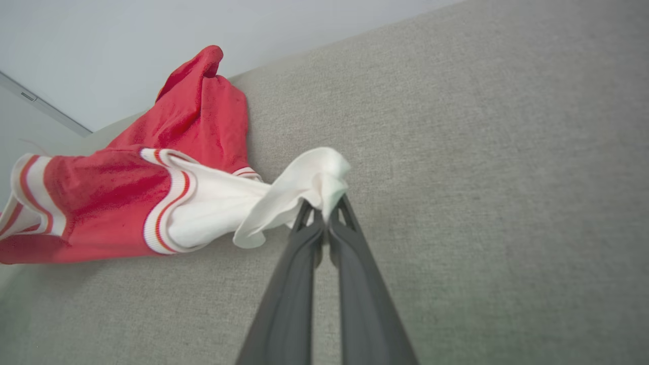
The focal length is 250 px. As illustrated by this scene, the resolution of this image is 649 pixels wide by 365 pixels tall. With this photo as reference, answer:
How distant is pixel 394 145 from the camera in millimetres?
176

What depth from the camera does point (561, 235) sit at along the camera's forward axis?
11.5cm

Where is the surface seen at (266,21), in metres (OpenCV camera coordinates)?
(-0.112, -0.312, 0.481)

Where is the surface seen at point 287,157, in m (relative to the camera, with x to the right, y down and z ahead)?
(-0.030, -0.018, 0.209)

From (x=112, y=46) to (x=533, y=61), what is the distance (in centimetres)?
79.4

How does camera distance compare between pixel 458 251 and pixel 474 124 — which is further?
pixel 474 124

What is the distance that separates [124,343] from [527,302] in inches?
10.12

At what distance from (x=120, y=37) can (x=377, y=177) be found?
0.70 meters

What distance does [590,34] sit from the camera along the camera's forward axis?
17.6cm

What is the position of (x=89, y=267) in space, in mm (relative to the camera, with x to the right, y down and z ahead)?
(-229, 87, 231)

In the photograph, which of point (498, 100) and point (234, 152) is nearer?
point (498, 100)

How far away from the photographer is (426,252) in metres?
0.13

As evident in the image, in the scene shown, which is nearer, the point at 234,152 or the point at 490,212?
the point at 490,212

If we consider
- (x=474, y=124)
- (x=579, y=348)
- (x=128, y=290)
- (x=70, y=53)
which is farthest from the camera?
(x=70, y=53)

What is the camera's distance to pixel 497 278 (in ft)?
0.38

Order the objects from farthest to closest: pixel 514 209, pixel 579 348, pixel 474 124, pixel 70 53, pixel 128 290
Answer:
pixel 70 53
pixel 128 290
pixel 474 124
pixel 514 209
pixel 579 348

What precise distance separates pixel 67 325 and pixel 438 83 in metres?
0.39

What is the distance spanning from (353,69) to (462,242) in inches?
7.77

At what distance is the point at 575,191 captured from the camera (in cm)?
12.2

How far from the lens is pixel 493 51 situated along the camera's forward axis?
0.651 feet

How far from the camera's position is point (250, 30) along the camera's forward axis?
0.50m

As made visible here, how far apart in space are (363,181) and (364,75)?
0.12 meters

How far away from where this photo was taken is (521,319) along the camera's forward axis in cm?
10.5
